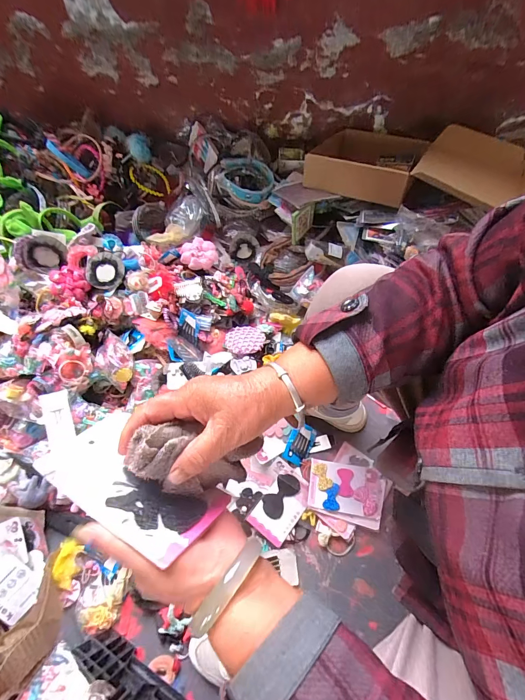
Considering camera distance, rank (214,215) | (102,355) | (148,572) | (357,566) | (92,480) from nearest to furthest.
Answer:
(148,572), (92,480), (357,566), (102,355), (214,215)

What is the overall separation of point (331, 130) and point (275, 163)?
9.92 inches

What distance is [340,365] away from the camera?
27.7 centimetres

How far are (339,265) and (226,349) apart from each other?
1.298ft

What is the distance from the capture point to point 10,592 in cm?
63.3

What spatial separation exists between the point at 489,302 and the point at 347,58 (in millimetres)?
1049

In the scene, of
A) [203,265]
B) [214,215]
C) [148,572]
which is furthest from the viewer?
[214,215]

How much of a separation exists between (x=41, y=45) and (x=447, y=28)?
1170mm

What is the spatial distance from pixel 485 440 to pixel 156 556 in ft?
0.753

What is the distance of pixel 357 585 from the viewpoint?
2.113 ft

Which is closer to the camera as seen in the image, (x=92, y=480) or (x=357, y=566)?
(x=92, y=480)

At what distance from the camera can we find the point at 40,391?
2.351 ft

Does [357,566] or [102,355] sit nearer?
[357,566]

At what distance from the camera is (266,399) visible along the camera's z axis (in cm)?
26.2

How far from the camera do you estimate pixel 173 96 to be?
1.109 meters

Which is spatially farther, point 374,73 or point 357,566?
point 374,73

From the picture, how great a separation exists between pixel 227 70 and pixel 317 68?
0.282m

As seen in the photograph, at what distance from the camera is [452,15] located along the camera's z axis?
825mm

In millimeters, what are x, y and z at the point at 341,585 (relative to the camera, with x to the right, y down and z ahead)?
(153, 456, 647)

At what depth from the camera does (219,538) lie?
0.845 feet

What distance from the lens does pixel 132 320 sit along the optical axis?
2.740 ft

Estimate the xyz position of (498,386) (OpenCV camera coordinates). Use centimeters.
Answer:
(14.5, 2.2, 20.5)

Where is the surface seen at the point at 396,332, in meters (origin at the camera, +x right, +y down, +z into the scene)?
(0.116, -0.015, 0.288)
